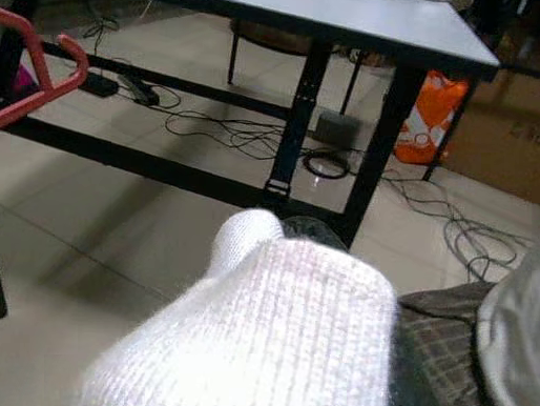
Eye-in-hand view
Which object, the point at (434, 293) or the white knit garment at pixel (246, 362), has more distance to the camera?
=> point at (434, 293)
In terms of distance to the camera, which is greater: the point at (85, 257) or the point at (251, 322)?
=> point at (85, 257)
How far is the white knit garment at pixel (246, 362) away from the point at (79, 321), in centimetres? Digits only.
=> 88.3
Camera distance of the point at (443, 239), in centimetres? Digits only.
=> 127.4
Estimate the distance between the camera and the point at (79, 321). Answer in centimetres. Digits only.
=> 81.3
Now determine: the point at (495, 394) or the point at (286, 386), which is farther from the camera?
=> point at (495, 394)
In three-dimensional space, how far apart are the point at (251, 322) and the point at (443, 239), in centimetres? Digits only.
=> 133.3
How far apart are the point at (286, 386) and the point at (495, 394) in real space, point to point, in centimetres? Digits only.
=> 45.2
